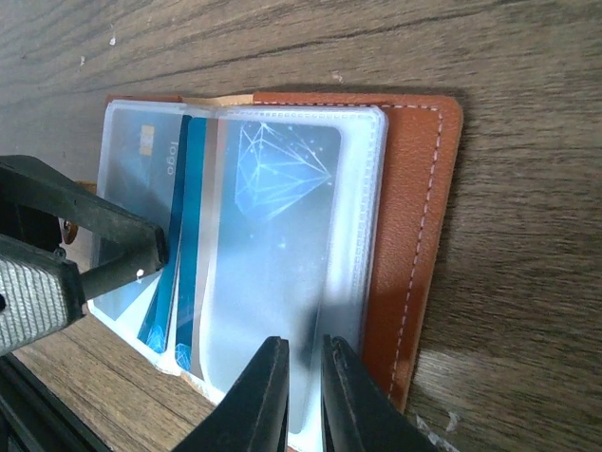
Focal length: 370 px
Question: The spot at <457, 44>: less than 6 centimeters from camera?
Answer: No

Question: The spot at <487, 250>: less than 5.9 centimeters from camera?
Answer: No

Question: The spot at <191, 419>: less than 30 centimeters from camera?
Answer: Yes

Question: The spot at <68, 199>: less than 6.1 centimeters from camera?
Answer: No

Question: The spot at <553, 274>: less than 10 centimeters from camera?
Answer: Yes

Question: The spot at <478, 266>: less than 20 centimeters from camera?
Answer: Yes

